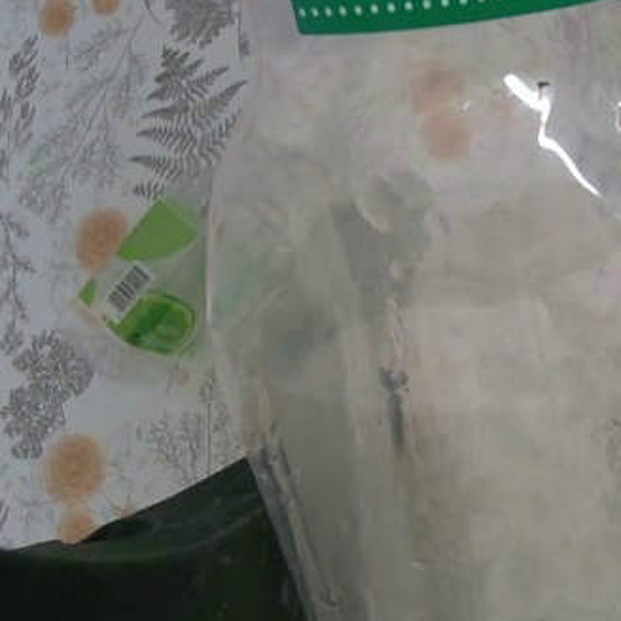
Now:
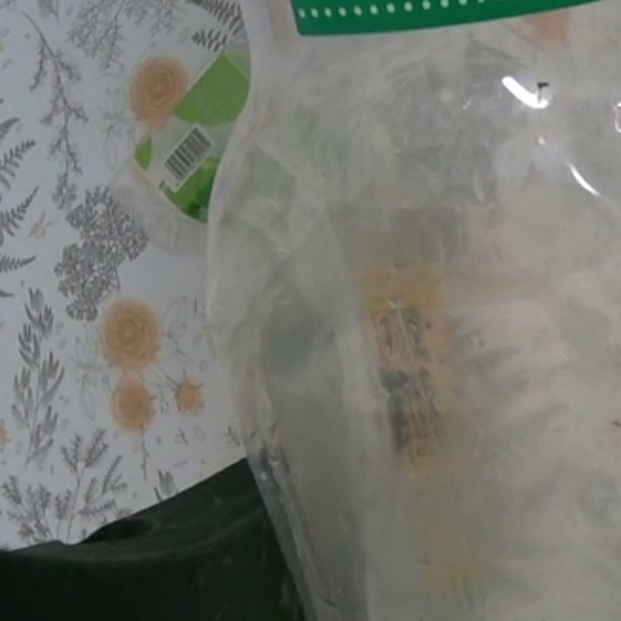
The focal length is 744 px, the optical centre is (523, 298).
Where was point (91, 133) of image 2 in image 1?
[38, 282]
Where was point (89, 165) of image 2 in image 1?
[36, 312]
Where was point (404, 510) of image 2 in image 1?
moved
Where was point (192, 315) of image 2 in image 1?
[135, 442]
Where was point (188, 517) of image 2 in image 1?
on the gripper
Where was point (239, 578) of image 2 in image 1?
on the gripper
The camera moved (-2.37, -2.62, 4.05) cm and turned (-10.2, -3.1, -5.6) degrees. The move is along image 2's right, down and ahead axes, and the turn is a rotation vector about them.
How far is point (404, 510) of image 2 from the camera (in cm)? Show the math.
Match in image 1: it moved, so can't triangulate
Depth: about 7.0 cm
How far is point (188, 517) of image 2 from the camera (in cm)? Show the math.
Match in image 1: it moves with the camera, so can't triangulate
Depth: about 8.1 cm
